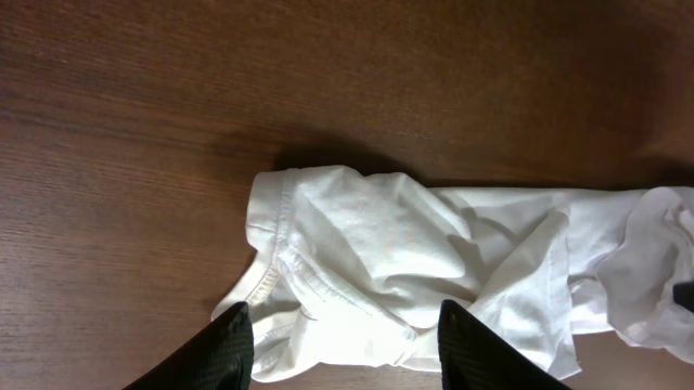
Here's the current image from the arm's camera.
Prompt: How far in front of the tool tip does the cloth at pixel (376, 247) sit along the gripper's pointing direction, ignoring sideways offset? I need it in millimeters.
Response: 109 mm along the approach axis.

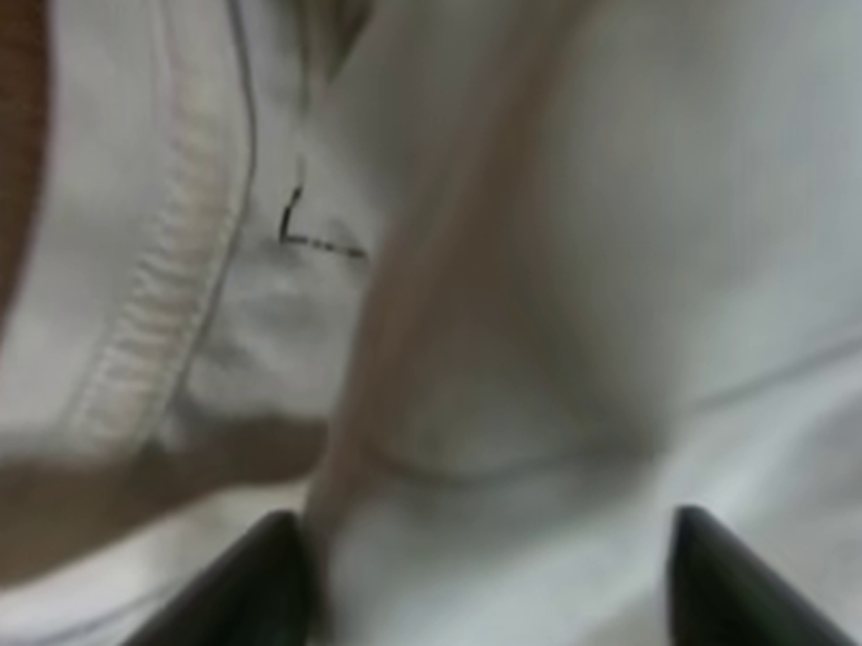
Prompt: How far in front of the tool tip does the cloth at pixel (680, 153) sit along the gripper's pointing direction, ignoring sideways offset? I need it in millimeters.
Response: 36 mm along the approach axis.

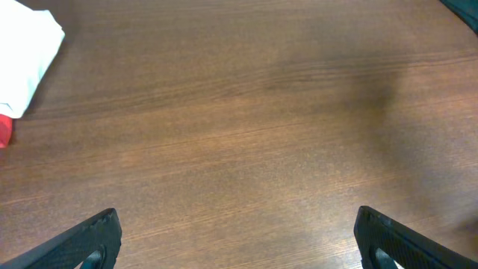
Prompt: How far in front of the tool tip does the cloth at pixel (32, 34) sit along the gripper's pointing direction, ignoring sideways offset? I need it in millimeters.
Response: 286 mm along the approach axis.

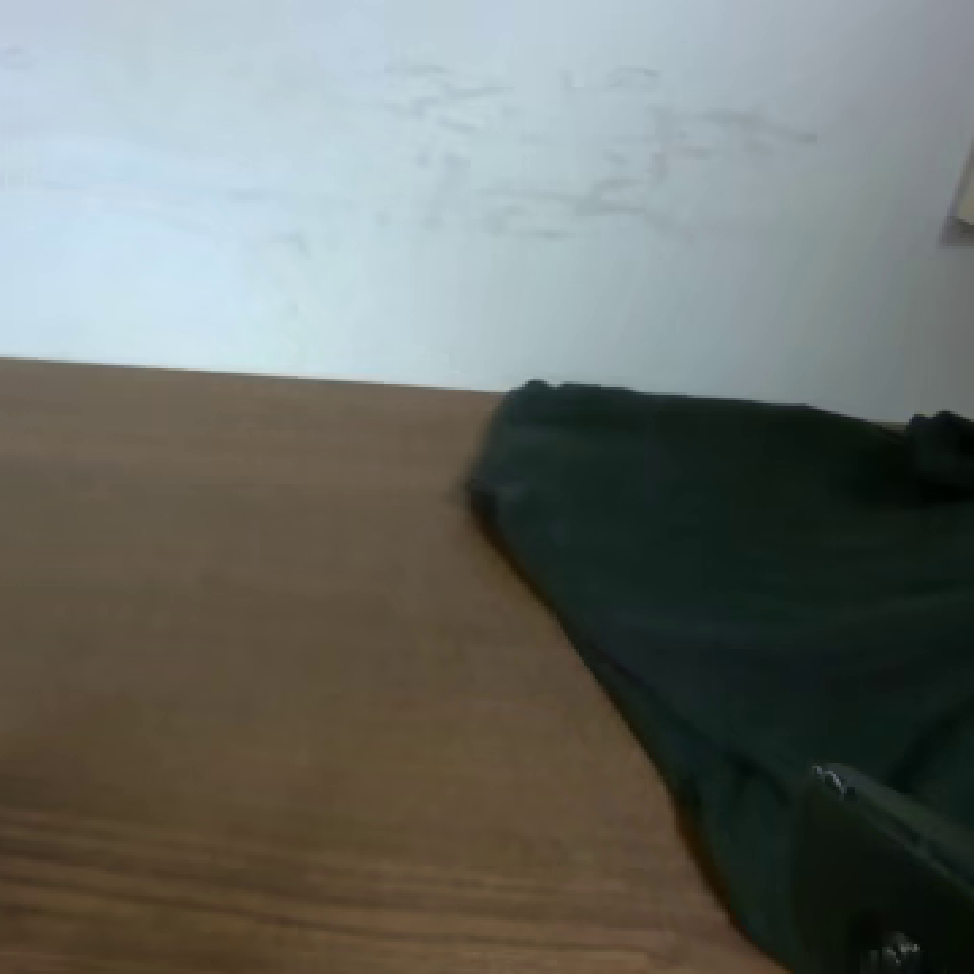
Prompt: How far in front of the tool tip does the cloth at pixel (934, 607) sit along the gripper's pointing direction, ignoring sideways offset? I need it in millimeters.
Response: 251 mm along the approach axis.

